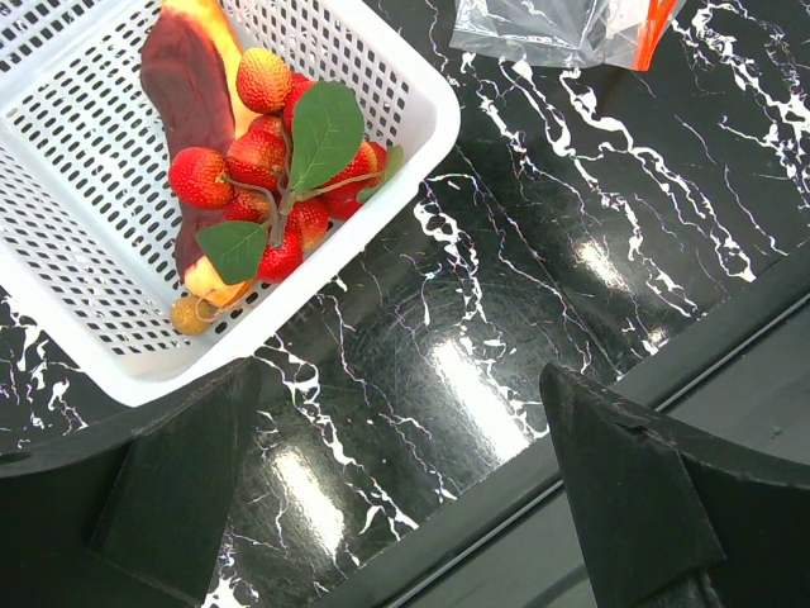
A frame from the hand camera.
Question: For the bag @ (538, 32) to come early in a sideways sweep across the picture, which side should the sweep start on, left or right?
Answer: Right.

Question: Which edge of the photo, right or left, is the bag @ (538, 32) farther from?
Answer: Left.

